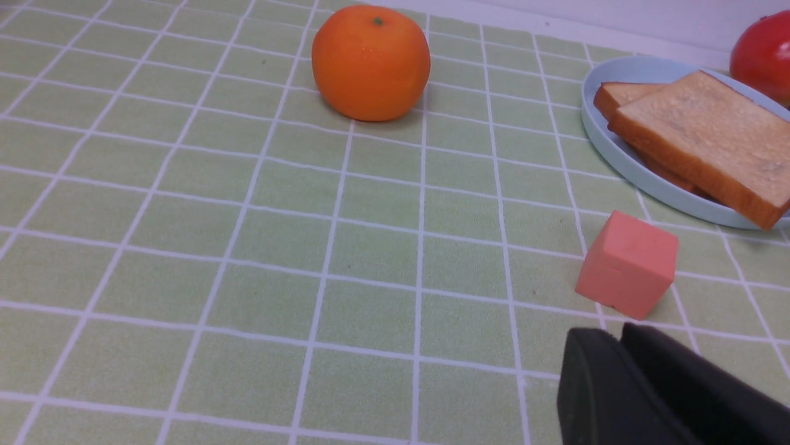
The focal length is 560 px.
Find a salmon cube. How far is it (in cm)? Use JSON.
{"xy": [626, 265], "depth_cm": 27.3}
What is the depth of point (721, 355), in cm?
28.6
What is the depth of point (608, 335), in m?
0.109
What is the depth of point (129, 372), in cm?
22.6
